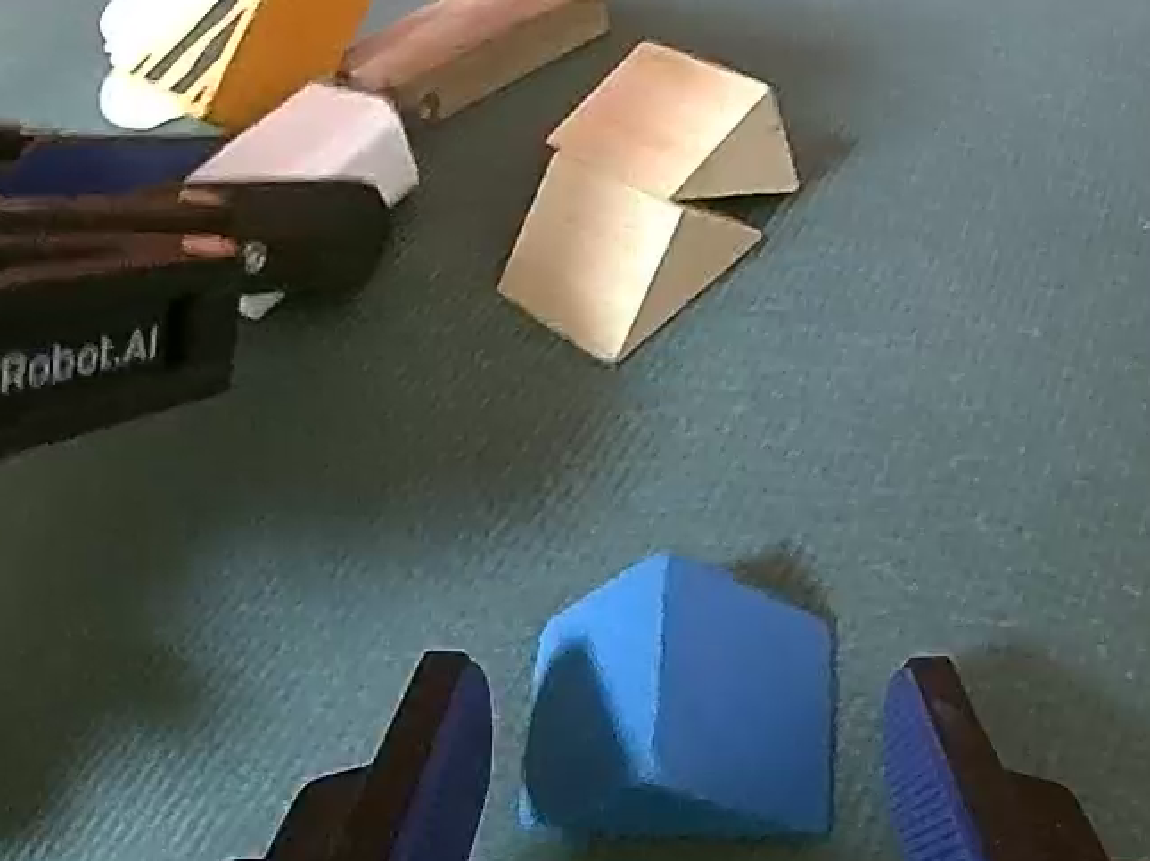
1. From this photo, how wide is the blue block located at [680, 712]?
Approximately 36 mm.
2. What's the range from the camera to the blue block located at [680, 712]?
Approximately 118 mm.
